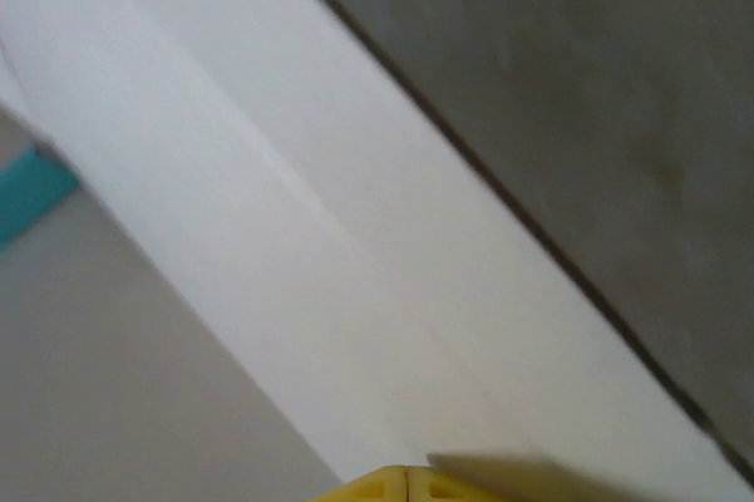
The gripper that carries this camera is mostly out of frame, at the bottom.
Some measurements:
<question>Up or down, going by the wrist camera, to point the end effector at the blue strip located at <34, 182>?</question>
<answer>Direction: up.</answer>
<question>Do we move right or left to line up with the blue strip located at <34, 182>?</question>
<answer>Left!</answer>
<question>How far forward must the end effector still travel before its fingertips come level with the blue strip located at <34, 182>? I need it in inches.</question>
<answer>5.1 inches in the pointing direction.</answer>
